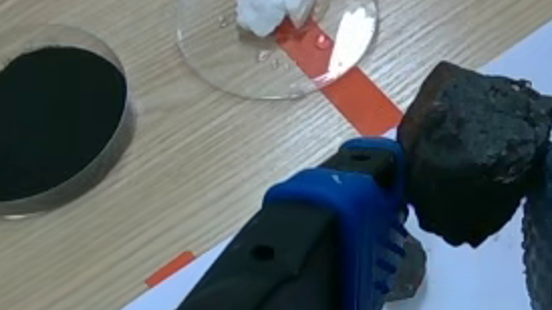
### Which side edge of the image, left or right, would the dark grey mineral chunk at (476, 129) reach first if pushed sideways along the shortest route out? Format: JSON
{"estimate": "right"}

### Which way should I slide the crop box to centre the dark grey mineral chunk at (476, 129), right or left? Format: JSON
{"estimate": "right"}

